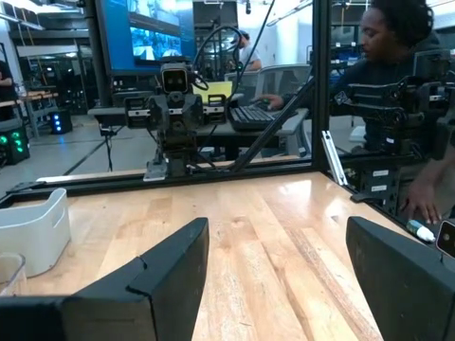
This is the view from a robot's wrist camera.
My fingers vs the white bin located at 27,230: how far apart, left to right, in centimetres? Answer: left 29.4
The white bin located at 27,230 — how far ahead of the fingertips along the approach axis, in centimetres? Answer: 24.4
